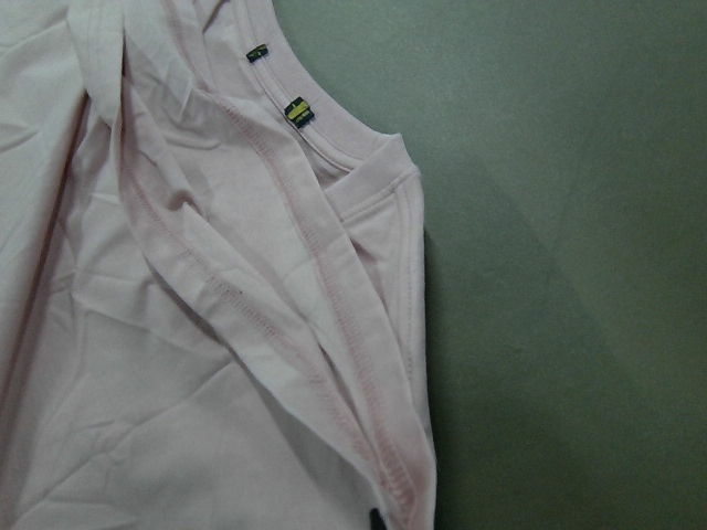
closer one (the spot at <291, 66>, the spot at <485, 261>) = The spot at <485, 261>.
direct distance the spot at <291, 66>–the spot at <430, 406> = 192 millimetres.
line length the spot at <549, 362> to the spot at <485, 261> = 51 millimetres.
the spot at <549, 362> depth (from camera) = 215 millimetres.
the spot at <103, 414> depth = 246 millimetres.
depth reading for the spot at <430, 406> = 220 millimetres.
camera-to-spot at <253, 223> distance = 258 millimetres.
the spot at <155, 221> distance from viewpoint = 267 millimetres.
